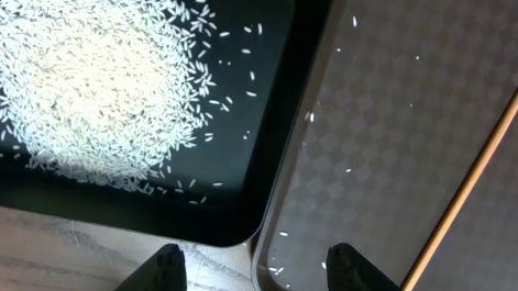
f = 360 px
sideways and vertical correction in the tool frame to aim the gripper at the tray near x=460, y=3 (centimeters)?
Go 15.4 cm right and 4.5 cm up.
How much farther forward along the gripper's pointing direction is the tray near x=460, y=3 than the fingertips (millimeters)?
The tray near x=460, y=3 is 210 mm ahead.
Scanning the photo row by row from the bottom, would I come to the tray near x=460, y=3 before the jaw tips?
No.
